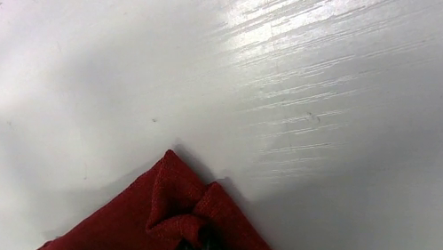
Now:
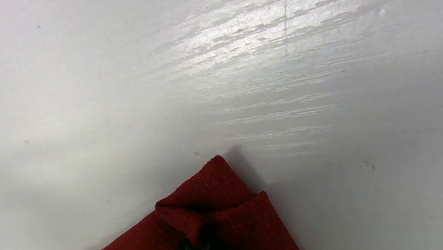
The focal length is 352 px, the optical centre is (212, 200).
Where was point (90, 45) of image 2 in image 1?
[42, 27]
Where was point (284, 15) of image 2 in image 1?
out of view
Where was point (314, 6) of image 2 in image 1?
out of view
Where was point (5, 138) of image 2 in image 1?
out of view
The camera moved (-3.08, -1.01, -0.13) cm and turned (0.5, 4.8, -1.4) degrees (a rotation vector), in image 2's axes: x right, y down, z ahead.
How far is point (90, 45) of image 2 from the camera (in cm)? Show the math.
Match in image 1: (42, 27)
Lens distortion: small
Corrected for the turn = (42, 27) rotated by (-0.5, -4.8, 1.4) degrees = (9, 18)
Parallax in x = 9 - 90 = -81 px
Pixels from centre = 9 - 212 = -203 px
Depth = (focal length × move right - pixels from centre × move ahead) / parallax = (352 × (-3.08) - (-203) × (-0.13)) / (-81) = (-1084.16 - 26.39) / (-81) = -1110.55 / (-81) = 13.7 cm
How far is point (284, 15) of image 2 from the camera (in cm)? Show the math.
Match in image 1: out of view, so can't triangulate
Estimated depth ≈ 9.8 cm
